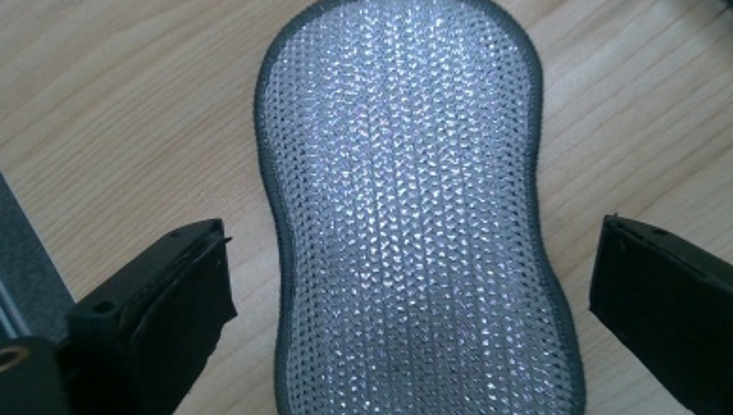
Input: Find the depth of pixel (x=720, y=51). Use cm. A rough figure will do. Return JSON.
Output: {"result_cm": 14}
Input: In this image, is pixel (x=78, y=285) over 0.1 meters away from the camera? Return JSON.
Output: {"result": true}
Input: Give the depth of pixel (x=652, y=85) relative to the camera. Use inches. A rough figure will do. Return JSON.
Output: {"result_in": 6}
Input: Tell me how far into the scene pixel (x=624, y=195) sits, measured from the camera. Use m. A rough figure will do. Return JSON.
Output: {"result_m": 0.14}
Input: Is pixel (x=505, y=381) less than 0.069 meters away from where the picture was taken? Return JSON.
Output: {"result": false}
